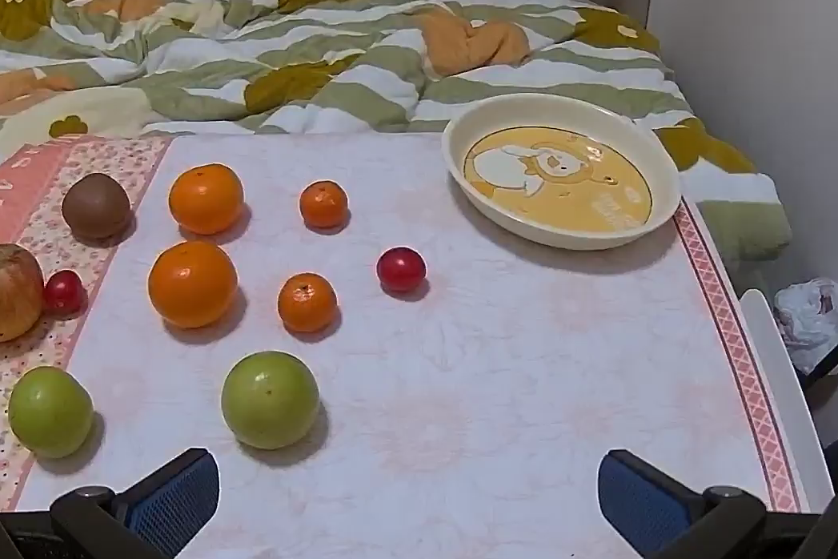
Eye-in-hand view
Up or down in the image: which way must the green apple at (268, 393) move to reach the cream oval ceramic dish at (562, 173)?
up
Does the green apple have to move farther from or closer to the camera to get to the cream oval ceramic dish at (562, 173)?
farther
If the robot picked up the cream oval ceramic dish at (562, 173), would it need to carry it left or right to reach the green apple?
left
From what you can see, is the green apple too wide to fit between fingers opened to 4.2 inches?
no
